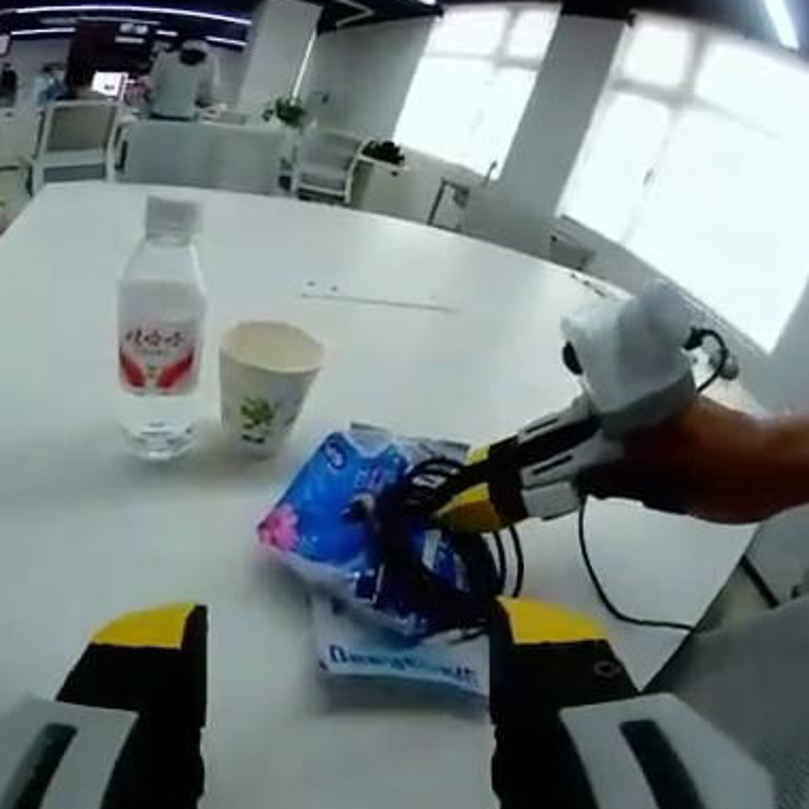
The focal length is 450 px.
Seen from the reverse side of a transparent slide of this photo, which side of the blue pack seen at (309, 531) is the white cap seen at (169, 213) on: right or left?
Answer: right
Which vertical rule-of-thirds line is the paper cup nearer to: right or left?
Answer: left
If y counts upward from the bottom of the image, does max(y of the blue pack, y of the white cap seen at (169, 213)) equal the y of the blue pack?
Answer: no
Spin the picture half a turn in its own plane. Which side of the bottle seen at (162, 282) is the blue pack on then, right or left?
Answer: left
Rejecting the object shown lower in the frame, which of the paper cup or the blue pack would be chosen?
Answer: the paper cup
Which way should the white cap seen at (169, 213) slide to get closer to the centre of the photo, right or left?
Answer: right
